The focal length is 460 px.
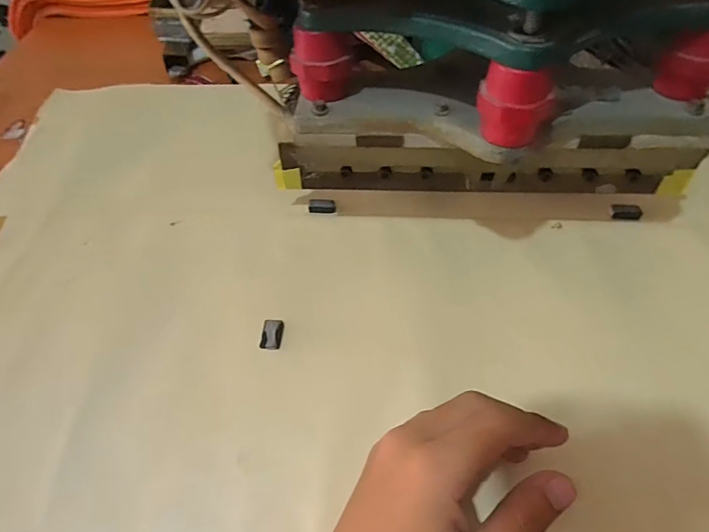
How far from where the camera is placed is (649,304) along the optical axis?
13.36 inches

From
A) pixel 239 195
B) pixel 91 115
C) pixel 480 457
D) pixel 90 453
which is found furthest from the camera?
pixel 91 115

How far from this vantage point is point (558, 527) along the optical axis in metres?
0.256

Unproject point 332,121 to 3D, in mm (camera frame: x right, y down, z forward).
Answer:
(-14, -95, 304)

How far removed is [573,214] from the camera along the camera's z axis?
0.401 metres

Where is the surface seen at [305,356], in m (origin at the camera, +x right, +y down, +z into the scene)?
(-0.035, 0.064, 0.327)

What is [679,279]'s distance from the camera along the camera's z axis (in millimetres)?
356

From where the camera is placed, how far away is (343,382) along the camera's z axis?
31.3 centimetres

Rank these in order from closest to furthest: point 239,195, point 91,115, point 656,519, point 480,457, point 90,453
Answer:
point 480,457
point 656,519
point 90,453
point 239,195
point 91,115

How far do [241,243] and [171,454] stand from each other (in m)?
0.178

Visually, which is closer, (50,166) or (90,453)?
(90,453)

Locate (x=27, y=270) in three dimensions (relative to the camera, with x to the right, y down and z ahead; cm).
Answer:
(-27.8, 0.4, 39.3)

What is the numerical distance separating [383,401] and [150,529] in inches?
5.96

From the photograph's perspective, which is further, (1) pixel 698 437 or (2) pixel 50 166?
(2) pixel 50 166

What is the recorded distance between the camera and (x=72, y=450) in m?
0.292

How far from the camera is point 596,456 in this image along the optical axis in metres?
0.277

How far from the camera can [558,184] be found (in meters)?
0.346

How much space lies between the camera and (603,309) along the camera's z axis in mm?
333

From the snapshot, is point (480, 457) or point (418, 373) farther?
point (418, 373)

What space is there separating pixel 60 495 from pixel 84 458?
2.2cm

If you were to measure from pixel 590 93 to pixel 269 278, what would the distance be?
26.5cm

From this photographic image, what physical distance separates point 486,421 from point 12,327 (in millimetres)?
354

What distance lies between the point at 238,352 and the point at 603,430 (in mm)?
242
